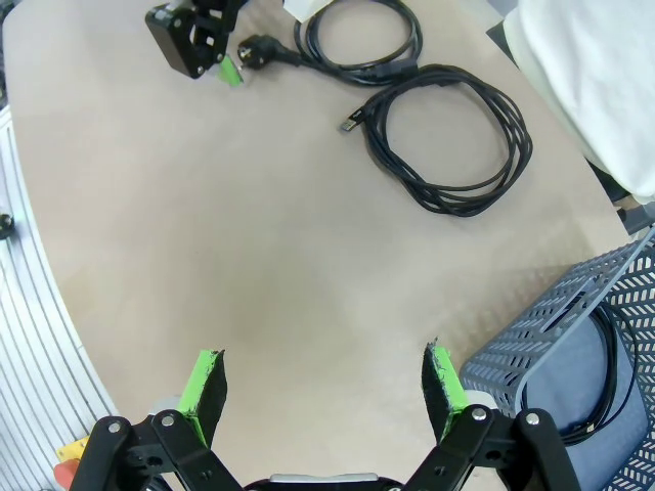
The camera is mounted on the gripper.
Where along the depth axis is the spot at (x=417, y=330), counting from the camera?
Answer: approximately 13.0 inches
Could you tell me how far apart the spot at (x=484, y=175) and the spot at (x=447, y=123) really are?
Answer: approximately 2.7 inches
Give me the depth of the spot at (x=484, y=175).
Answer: approximately 14.1 inches
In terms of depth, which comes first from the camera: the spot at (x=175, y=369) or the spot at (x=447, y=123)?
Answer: the spot at (x=175, y=369)
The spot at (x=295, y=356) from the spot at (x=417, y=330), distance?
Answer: approximately 4.5 inches
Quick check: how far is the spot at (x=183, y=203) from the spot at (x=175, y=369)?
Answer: approximately 6.3 inches
